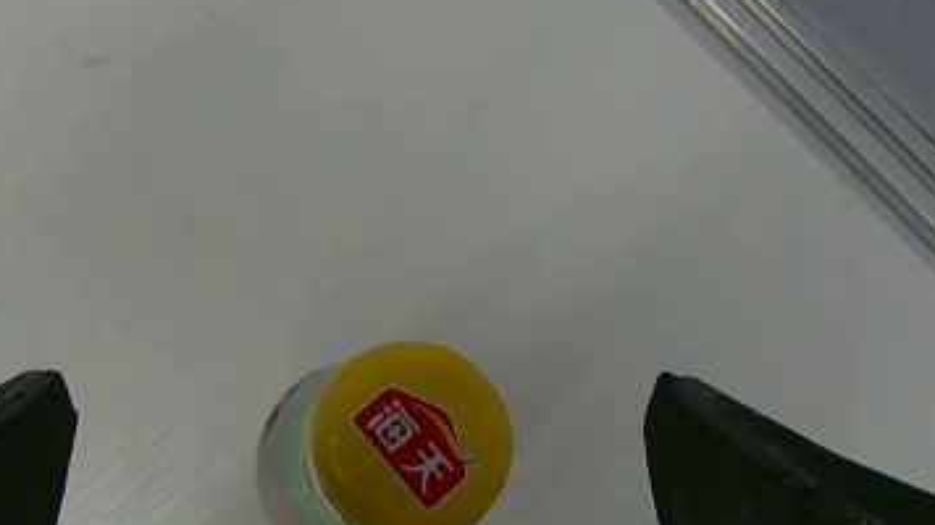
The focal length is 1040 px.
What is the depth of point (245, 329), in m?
0.35
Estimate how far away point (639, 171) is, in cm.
38.0
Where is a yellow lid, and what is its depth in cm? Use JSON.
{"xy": [411, 439], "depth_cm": 16.3}
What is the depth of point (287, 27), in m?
0.38
